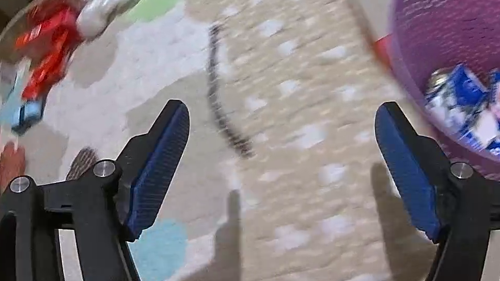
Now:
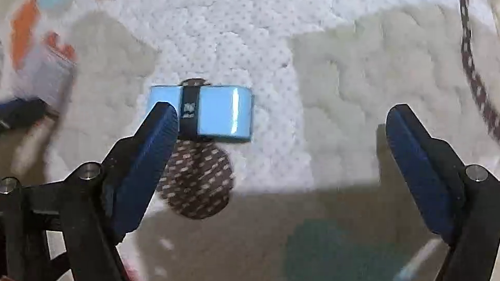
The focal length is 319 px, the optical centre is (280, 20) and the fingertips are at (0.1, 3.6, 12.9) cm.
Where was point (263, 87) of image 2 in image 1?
[115, 143]
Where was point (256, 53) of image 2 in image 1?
[111, 125]
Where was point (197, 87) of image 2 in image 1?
[86, 152]
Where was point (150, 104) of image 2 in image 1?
[67, 169]
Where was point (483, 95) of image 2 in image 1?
[224, 121]
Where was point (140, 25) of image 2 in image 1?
[58, 123]
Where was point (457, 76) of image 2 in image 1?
[206, 114]
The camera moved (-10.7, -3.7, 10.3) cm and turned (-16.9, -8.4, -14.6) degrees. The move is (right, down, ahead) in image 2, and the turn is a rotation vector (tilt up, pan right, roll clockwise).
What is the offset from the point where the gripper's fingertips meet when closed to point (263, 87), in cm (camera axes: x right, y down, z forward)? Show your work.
Match in image 1: (115, 143)
Lens distortion: too large to triangulate
Depth ≈ 16.0 cm
Right of the camera = (x − centre x) × depth / focal length = (263 − 280) × 16.0 / 319 = -0.9 cm
Down from the camera = (y − centre y) × depth / focal length = (87 − 20) × 16.0 / 319 = 3.4 cm
Offset = (right, down, depth) − fingertips = (-0.9, 3.4, 16.0) − (0.1, 3.6, 12.9) = (-1.0, -0.2, 3.1) cm
Would closing now pinch that exact spot? no
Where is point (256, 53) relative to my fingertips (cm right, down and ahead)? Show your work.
Match in image 1: (111, 125)
Lens distortion: too large to triangulate
Depth ≈ 17.1 cm
Right of the camera = (x − centre x) × depth / focal length = (256 − 280) × 17.1 / 319 = -1.3 cm
Down from the camera = (y − centre y) × depth / focal length = (53 − 20) × 17.1 / 319 = 1.8 cm
Offset = (right, down, depth) − fingertips = (-1.3, 1.8, 17.1) − (0.1, 3.6, 12.9) = (-1.4, -1.8, 4.2) cm
Would closing now pinch that exact spot? no
